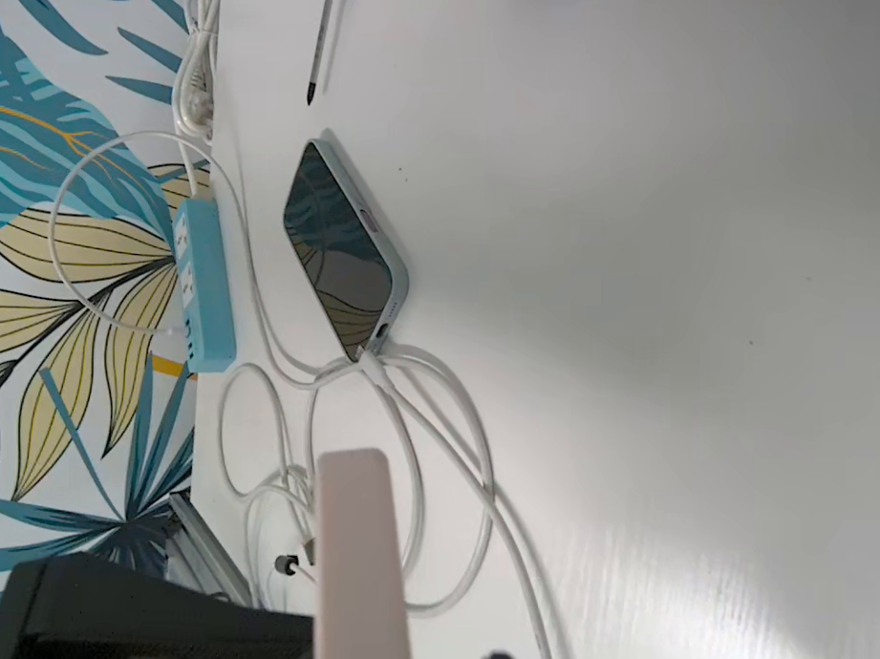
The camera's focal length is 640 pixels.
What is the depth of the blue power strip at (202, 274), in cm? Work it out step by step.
Actual size ≈ 16.5 cm
Endpoints: (194, 197), (213, 372)
Apparent size = sqrt((213 - 194)^2 + (372 - 197)^2) = 176 px
Depth = focal length * actual size / apparent size = 640 * 16.5 / 176 = 60.0 cm
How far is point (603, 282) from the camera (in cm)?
26.1
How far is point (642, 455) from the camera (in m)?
0.245
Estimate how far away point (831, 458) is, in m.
0.193
